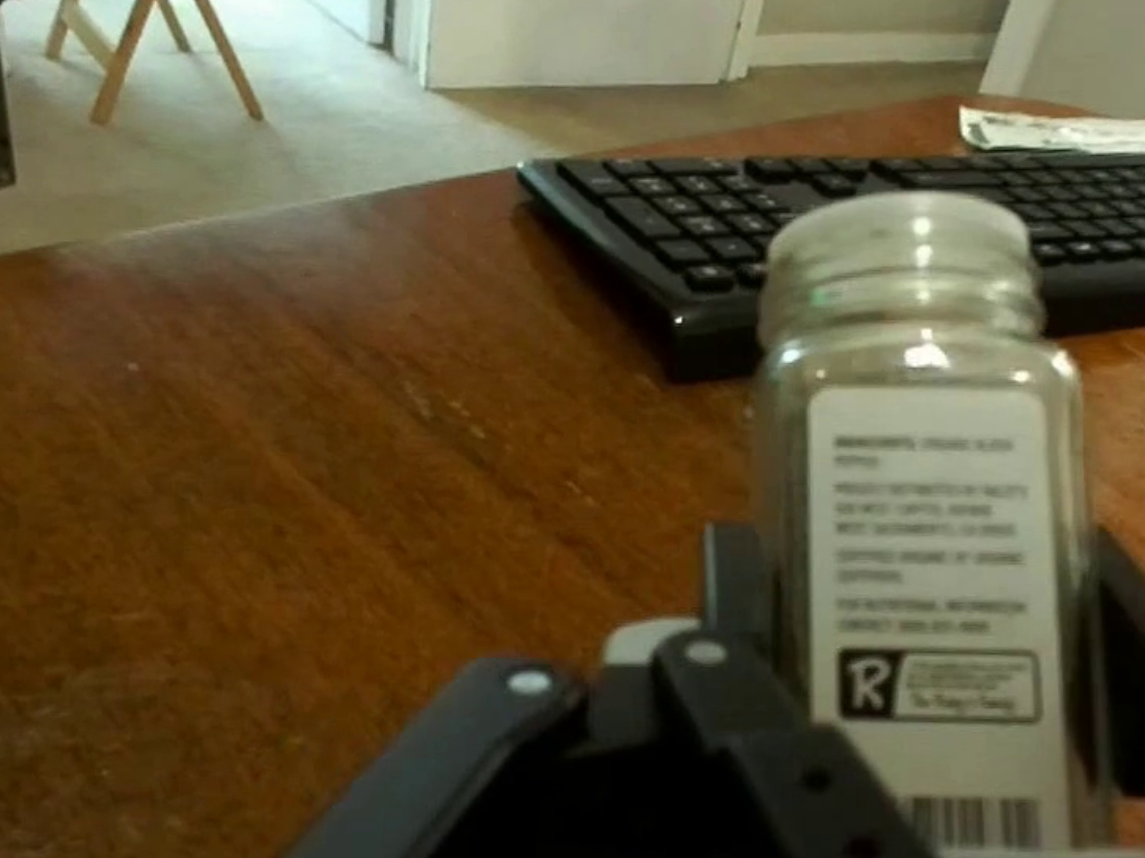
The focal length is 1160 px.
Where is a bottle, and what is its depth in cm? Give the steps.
Pixel: (921, 450)
Edges: (766, 542), (1088, 513)
Size in the image = √((1088 − 766)² + (542 − 513)²) = 323 px
Real size ≈ 4.1 cm
Distance = focal length × real size ÷ size in the image = 1160 × 4.1 ÷ 323 = 14.7 cm
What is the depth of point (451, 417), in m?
0.314
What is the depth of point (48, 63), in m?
2.383
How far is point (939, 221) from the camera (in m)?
0.164
